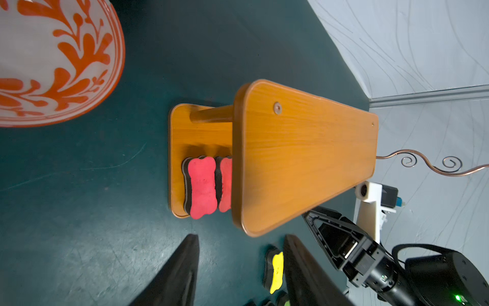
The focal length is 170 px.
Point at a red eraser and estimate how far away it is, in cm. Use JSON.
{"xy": [197, 168], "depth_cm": 20.9}
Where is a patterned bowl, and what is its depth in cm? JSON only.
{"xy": [62, 38], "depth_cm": 13.6}
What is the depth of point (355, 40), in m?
0.477
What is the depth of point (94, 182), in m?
0.167
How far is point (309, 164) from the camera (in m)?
0.150
